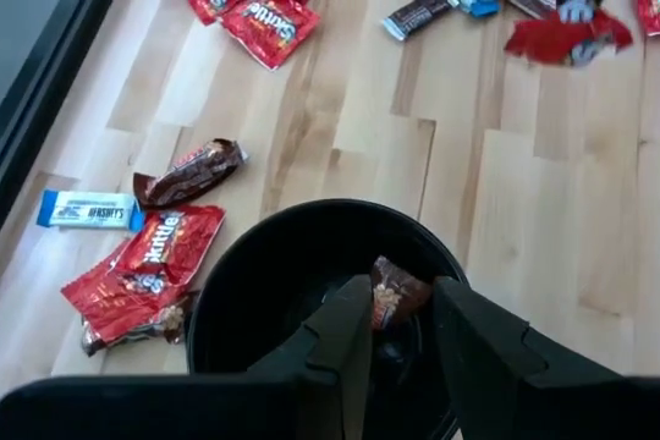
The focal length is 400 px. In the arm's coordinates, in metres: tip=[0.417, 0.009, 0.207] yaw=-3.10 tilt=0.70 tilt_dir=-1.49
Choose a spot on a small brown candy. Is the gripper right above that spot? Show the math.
Small brown candy: pixel (395, 293)
Spot straight below the gripper: (392, 341)
Error right in the picture ~ 0.002 m
Error up in the picture ~ 0.025 m
Picture right, in the arm's axes = (cos(yaw), sin(yaw)) = (cos(-3.10), sin(-3.10)) = (-0.999, -0.042)
Picture up, in the arm's axes = (-sin(yaw), cos(yaw)) = (0.042, -0.999)
Move = error right * picture right + error up * picture up = 0.002 * (-0.999, -0.042) + 0.025 * (0.042, -0.999) = (-0.001, -0.025) m
Target = tip + move = (0.417, 0.009) + (-0.001, -0.025) = (0.416, -0.016) m
Distance to move = sqrt((-0.001)**2 + (-0.025)**2) = 0.025 m
Lined up (within 0.02 m)? 0.025 >= 0.02, so no
